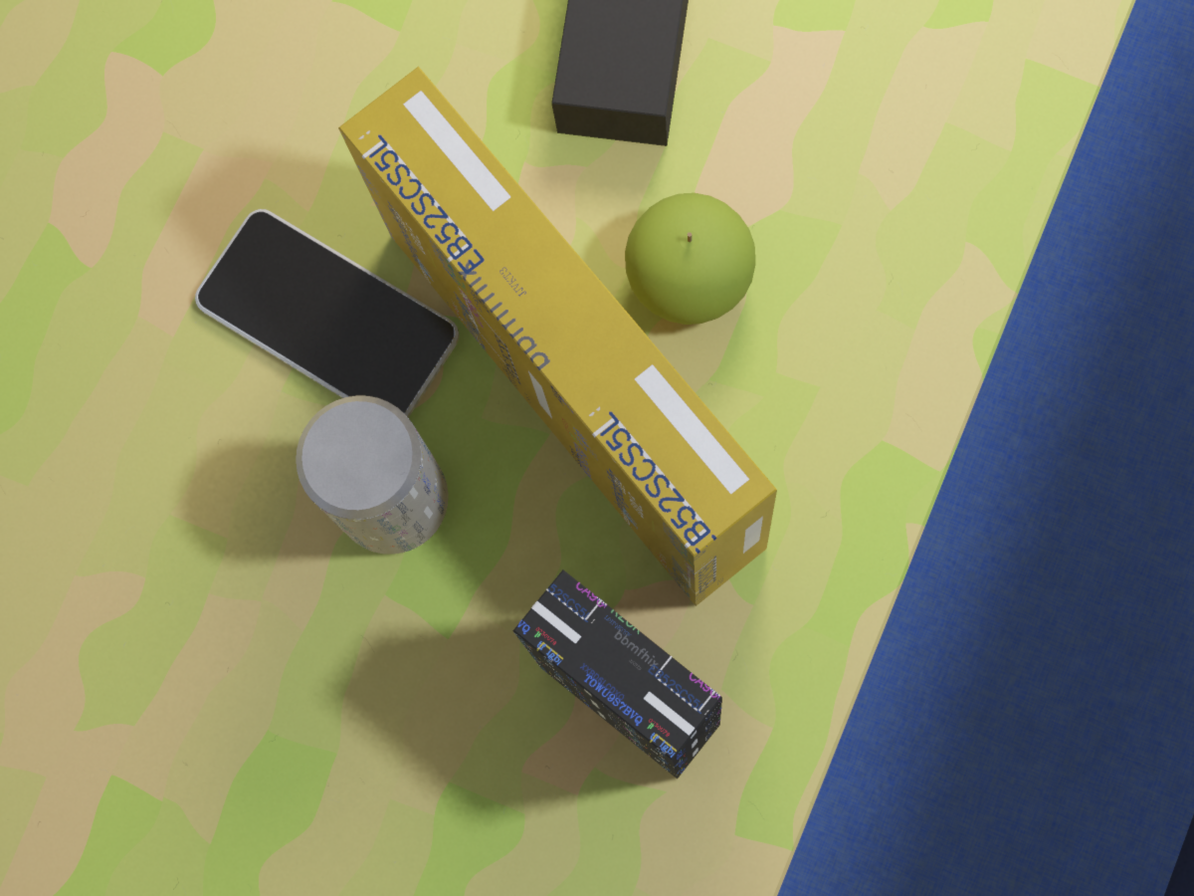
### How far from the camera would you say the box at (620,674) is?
970 mm

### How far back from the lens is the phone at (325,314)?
1189 mm

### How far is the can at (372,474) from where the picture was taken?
1050 mm

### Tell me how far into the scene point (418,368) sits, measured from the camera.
1179 mm

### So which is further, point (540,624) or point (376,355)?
Point (376,355)

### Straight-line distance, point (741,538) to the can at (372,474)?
194 mm

